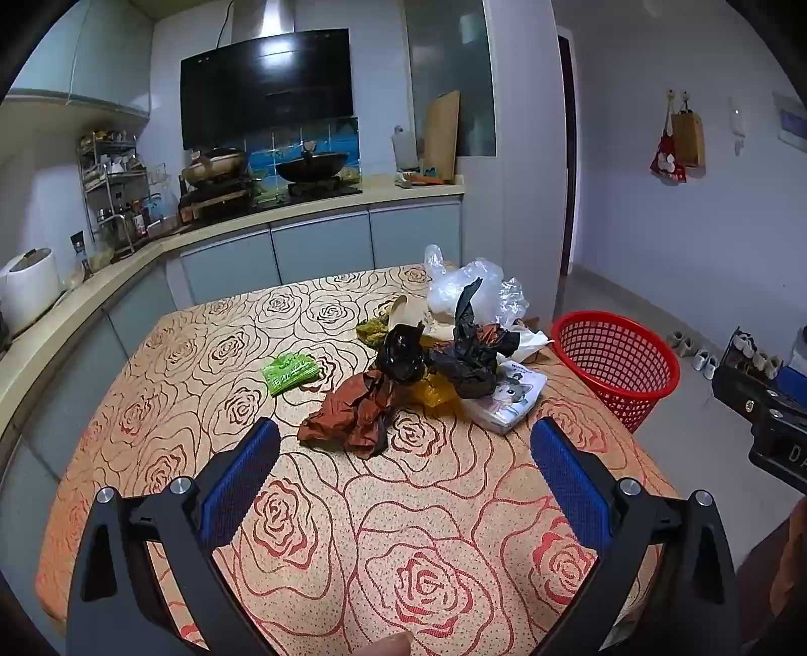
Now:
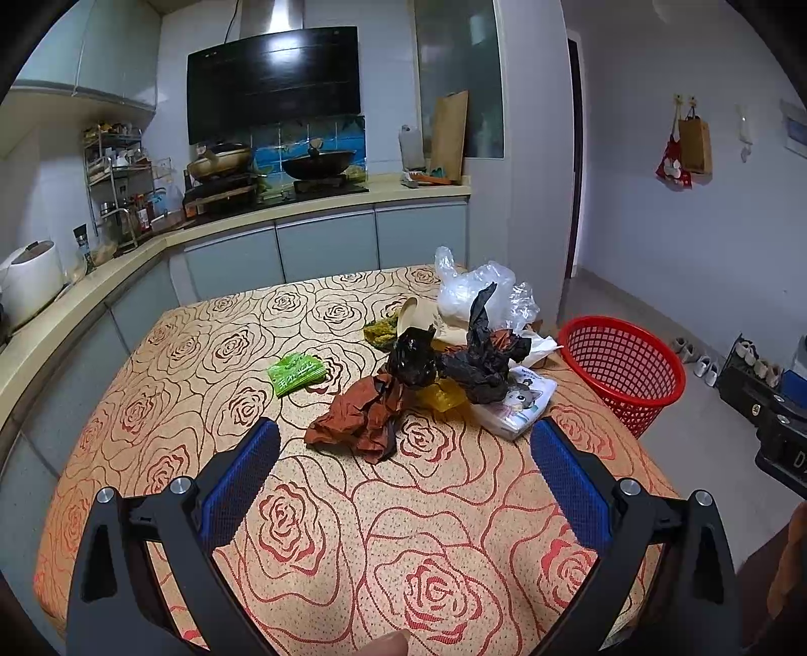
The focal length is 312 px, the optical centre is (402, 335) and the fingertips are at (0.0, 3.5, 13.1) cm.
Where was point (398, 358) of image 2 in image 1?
[386, 354]
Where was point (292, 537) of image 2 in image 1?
[285, 532]
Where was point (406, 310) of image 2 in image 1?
[397, 308]
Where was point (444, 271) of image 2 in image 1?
[434, 269]
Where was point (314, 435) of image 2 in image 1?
[306, 432]
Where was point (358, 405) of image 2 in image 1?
[348, 401]
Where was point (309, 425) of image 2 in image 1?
[302, 422]
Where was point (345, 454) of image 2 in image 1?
[337, 450]
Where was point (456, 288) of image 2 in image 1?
[445, 285]
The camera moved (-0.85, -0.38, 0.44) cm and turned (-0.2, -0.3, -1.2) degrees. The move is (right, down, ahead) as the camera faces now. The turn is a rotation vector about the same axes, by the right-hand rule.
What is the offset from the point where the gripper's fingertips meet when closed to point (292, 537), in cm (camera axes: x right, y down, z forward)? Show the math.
Match in image 1: (285, 532)
Lens distortion: too large to triangulate
Estimated depth ≈ 18.2 cm
Right of the camera ≈ -8.0 cm
Down from the camera ≈ 14.7 cm
Offset = (right, down, depth) − fingertips = (-8.0, 14.7, 18.2) − (0.0, 3.5, 13.1) = (-8.0, 11.2, 5.1) cm
Is that point where the fingertips would close? no
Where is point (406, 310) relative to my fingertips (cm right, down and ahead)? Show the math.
Match in image 1: (397, 308)
Lens distortion: small
With the camera's turn undone = (397, 308) rotated by (0.2, 0.3, 1.2) degrees = (399, 307)
Shift in x = 399 − 406 = -7 px, too small to triangulate
Estimated depth ≈ 36.1 cm
Right of the camera = (x − centre x) × depth / focal length = (406 − 402) × 36.1 / 312 = 0.5 cm
Down from the camera = (y − centre y) × depth / focal length = (310 − 335) × 36.1 / 312 = -2.9 cm
Offset = (right, down, depth) − fingertips = (0.5, -2.9, 36.1) − (0.0, 3.5, 13.1) = (0.5, -6.4, 23.0) cm
Is that point where the fingertips would close? no
